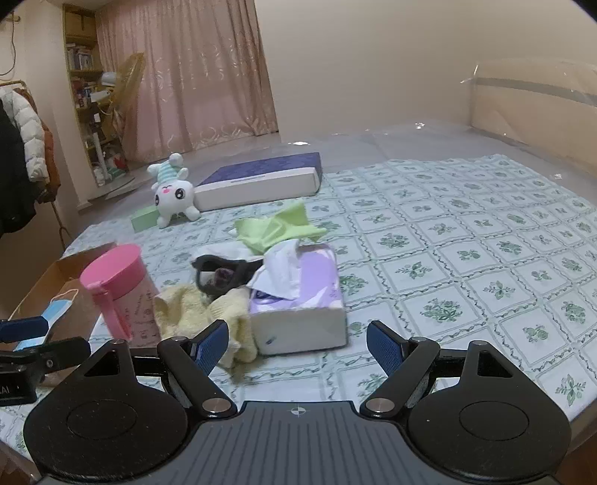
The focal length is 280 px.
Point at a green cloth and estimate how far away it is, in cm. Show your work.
Position in the image: (260, 233)
Edges: (238, 238), (308, 220)
Size in the image = √((308 − 238)² + (238 − 220)²) = 72 px
Actual size ≈ 10.0 cm
Distance from the camera = focal length × actual size / size in the image = 280 × 10.0 / 72 = 38.9 cm
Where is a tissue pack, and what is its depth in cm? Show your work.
Position in the image: (309, 322)
Edges: (249, 305), (341, 293)
Size in the image = √((341 − 249)² + (305 − 293)²) = 93 px
Actual size ≈ 9.4 cm
Distance from the camera = focal length × actual size / size in the image = 280 × 9.4 / 93 = 28.3 cm
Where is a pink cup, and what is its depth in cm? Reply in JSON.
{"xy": [119, 283], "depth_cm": 26.3}
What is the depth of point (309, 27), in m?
1.115
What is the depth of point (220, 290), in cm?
28.3
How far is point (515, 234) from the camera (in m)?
0.409
